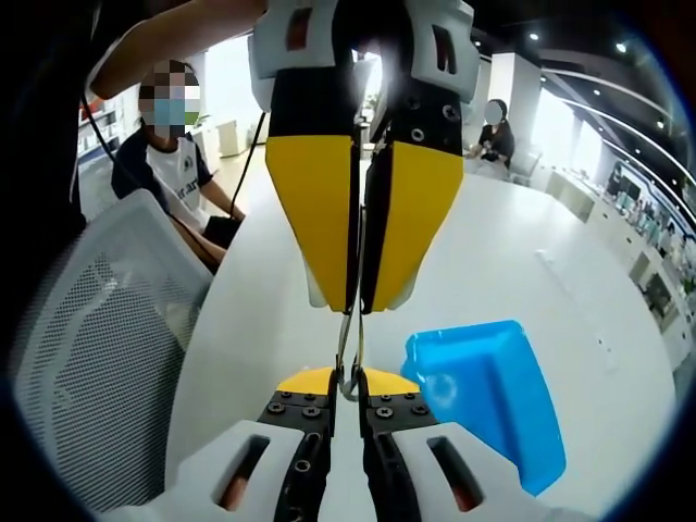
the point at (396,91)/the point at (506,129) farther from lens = point at (506,129)
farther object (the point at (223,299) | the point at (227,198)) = point at (227,198)
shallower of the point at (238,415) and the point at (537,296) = point at (238,415)
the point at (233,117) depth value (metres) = 2.942
